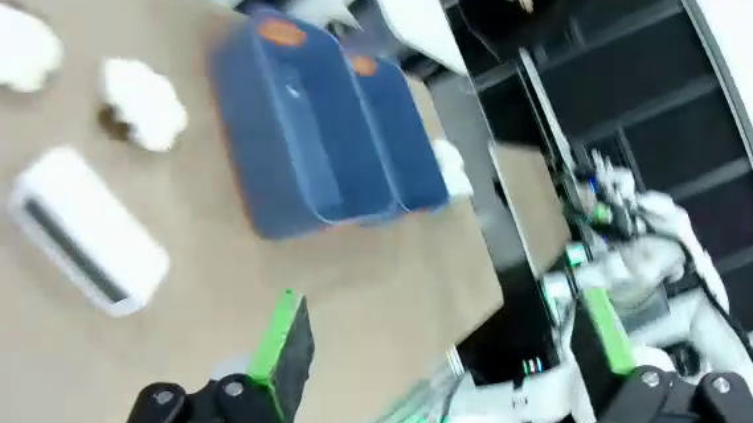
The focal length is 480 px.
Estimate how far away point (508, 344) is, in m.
2.095
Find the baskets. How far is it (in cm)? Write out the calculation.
Pixel: (311, 142)
Endpoints: (301, 20), (352, 222)
Size in the image = √((352 − 301)² + (222 − 20)²) = 208 px
Actual size ≈ 29.5 cm
Distance = focal length × actual size ÷ size in the image = 480 × 29.5 ÷ 208 = 68.1 cm
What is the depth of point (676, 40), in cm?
434.3
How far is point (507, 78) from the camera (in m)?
5.178
